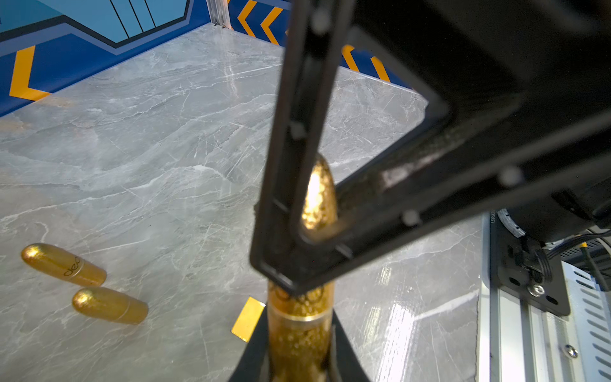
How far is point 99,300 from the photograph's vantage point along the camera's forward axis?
0.503ft

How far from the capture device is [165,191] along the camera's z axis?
281mm

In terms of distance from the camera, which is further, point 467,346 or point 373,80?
point 373,80

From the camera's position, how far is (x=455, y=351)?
0.664ft

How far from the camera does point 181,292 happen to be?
0.216 metres

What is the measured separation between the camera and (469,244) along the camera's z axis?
0.872ft

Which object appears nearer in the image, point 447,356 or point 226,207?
point 447,356

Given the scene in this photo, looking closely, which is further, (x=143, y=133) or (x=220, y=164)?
(x=143, y=133)

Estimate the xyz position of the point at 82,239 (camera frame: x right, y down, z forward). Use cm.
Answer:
(-24.3, 5.5, 24.1)

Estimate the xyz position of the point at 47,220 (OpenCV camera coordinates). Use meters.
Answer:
(-0.294, 0.037, 0.251)

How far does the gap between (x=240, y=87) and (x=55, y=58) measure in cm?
34.1

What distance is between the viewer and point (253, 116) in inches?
14.85

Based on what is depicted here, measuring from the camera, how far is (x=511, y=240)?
0.262 meters

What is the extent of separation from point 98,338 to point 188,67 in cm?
45.5

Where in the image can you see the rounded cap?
(319, 194)

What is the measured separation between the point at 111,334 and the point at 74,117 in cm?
34.1

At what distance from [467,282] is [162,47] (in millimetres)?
700

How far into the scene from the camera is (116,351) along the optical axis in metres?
0.188
